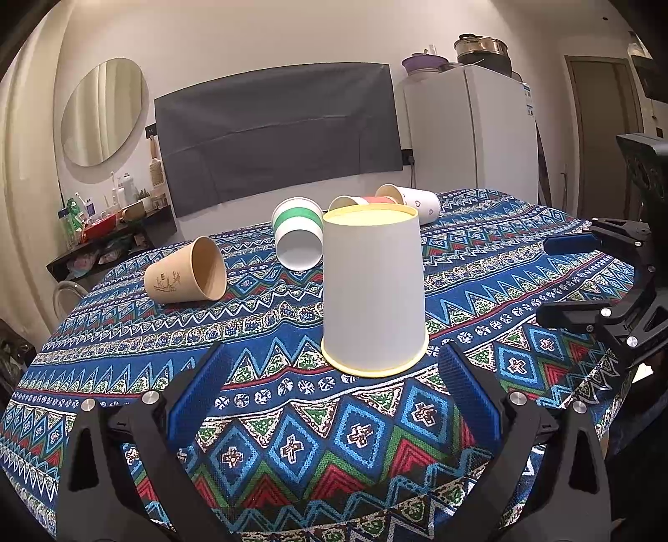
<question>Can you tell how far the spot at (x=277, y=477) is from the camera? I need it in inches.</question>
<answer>about 3.6 in</answer>
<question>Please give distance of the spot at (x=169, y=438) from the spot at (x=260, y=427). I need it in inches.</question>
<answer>about 3.1 in</answer>
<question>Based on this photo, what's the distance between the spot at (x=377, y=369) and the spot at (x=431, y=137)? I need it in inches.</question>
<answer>about 47.8 in</answer>
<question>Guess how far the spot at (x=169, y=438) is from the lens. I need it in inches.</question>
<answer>about 2.0 in</answer>
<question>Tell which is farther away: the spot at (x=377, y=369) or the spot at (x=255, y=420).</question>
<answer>the spot at (x=377, y=369)</answer>
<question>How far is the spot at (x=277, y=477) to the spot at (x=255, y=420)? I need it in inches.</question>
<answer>about 1.6 in</answer>
